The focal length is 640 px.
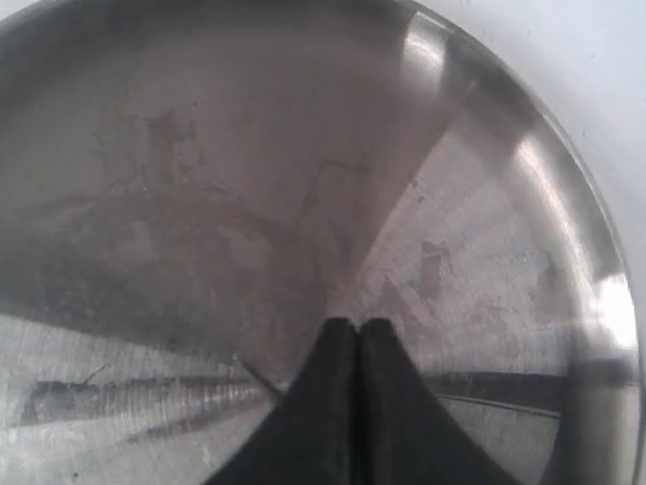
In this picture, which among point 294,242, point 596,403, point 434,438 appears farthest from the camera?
point 596,403

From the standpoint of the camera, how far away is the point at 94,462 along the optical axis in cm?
17.8

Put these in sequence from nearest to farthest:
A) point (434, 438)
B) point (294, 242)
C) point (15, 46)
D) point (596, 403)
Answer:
point (434, 438) < point (15, 46) < point (294, 242) < point (596, 403)

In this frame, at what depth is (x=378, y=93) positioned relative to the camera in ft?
0.695

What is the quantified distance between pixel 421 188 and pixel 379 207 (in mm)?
17

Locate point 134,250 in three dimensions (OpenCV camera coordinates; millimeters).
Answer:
(-53, 2, 184)

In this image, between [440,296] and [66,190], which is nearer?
[66,190]

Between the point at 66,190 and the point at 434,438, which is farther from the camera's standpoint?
the point at 66,190

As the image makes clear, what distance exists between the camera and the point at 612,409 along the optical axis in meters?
0.236

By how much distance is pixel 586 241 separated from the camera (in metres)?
0.239

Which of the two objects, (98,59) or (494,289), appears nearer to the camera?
(98,59)

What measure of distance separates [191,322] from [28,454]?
51mm

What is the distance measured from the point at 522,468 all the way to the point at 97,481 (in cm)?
13.4

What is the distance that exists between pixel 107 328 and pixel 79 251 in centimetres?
2.2

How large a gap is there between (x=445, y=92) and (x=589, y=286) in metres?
0.090

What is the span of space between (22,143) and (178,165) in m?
0.040

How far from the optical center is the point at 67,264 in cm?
17.8

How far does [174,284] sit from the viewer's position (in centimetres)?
18.7

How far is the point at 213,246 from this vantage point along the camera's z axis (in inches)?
7.54

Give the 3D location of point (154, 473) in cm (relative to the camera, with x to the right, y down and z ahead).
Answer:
(-4.5, 6.2, 18.3)

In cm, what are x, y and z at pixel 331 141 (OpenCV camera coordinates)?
(0.3, -3.3, 20.6)

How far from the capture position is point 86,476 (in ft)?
0.581

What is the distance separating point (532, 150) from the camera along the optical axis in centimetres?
23.1
